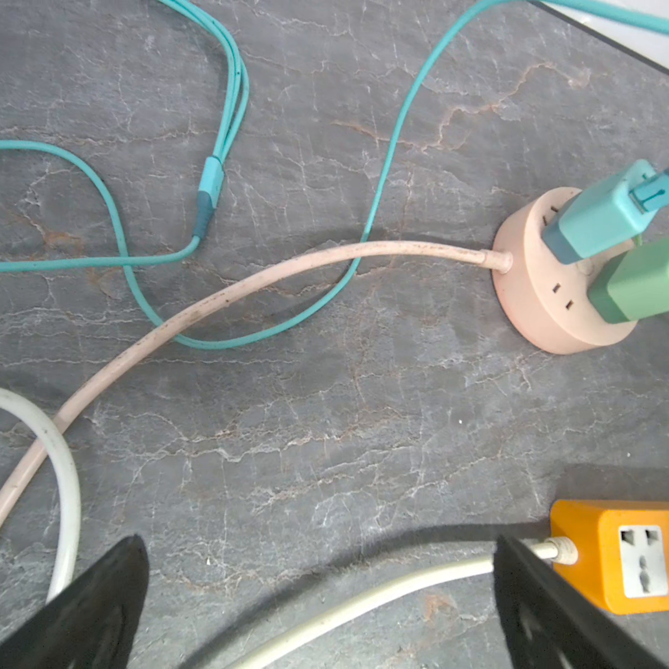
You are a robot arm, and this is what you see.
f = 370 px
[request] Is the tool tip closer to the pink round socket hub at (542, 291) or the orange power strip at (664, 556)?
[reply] pink round socket hub
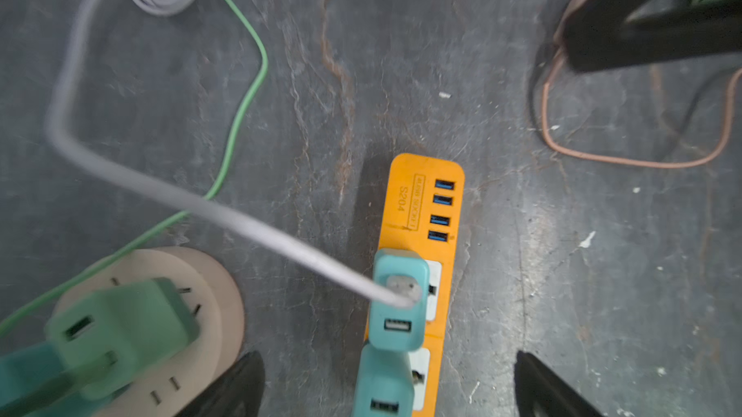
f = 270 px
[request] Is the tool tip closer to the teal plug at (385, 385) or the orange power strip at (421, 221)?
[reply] teal plug
